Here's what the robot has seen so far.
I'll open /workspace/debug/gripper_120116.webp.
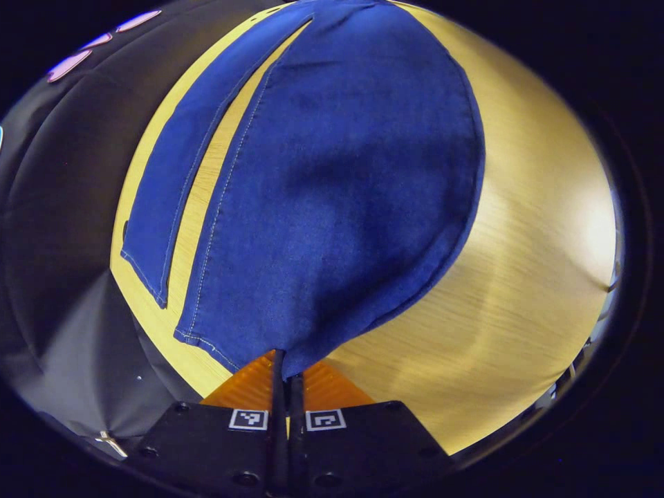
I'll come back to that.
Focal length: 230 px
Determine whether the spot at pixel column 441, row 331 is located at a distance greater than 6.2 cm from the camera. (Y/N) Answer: Y
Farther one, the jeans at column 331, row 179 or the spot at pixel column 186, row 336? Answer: The spot at pixel column 186, row 336
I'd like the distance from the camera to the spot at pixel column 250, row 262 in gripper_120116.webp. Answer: About 15.0 cm
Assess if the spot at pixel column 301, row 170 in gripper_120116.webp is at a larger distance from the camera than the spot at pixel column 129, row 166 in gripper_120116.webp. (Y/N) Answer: N
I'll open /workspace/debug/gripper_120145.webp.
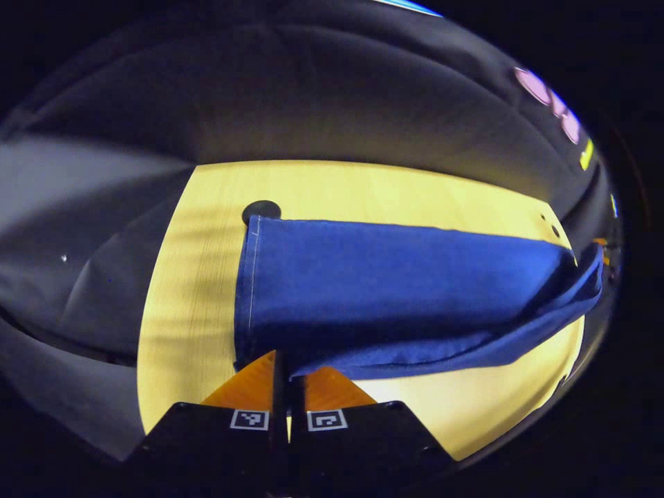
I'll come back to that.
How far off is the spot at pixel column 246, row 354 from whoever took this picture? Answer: About 19.0 cm
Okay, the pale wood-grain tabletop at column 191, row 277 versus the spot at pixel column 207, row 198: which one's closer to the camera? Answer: The pale wood-grain tabletop at column 191, row 277
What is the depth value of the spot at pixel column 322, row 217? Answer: About 31.0 cm
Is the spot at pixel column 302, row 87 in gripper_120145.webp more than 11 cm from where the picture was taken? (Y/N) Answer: Y
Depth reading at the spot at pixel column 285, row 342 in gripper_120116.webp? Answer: About 13.1 cm
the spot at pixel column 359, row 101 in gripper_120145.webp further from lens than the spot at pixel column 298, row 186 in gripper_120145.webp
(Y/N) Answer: N
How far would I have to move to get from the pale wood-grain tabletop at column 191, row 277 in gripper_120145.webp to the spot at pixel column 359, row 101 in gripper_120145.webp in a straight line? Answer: About 33.1 cm
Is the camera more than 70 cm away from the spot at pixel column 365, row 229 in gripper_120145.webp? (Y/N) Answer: N
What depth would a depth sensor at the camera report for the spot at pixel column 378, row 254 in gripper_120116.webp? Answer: About 11.4 cm
